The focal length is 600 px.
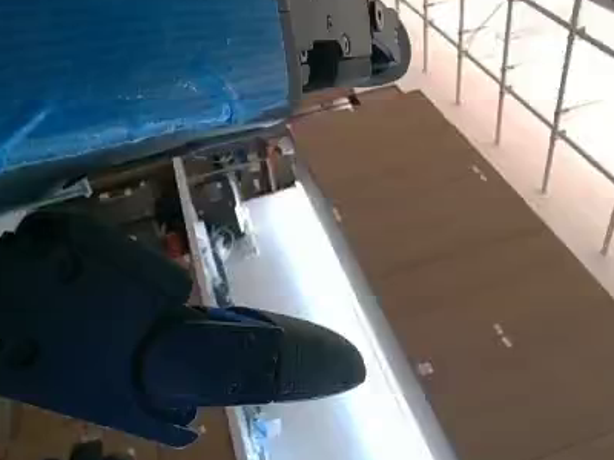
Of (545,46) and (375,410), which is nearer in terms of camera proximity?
(375,410)

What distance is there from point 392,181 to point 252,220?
0.832 metres

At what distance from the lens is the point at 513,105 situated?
356.0 centimetres

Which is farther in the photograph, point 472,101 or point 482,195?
point 472,101

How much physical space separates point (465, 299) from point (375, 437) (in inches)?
25.89

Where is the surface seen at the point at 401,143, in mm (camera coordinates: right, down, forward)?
(516, -472, 3313)

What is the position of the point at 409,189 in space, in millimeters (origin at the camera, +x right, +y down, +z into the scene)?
(505, -199, 2994)

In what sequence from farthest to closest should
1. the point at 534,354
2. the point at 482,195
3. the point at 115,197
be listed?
the point at 115,197, the point at 482,195, the point at 534,354

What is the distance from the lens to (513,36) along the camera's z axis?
3448 millimetres

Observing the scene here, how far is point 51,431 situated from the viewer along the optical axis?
1.989 metres

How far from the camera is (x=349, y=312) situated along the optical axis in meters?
2.767

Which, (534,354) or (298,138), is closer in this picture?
(534,354)

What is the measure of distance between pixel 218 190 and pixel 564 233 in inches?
73.36

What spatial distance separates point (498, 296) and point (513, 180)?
1140 millimetres

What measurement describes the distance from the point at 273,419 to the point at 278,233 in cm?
110.0

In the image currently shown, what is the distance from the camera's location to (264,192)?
11.672 ft

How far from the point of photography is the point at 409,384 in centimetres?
220.6

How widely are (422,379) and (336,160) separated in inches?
58.17

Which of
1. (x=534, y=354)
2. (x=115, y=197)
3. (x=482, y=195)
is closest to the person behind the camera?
(x=534, y=354)

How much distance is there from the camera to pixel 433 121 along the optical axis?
11.261ft

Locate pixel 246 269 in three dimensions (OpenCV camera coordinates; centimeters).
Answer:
(-31.2, 20.3, 309.8)

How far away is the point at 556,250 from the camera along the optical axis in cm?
252.6

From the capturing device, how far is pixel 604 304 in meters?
2.273
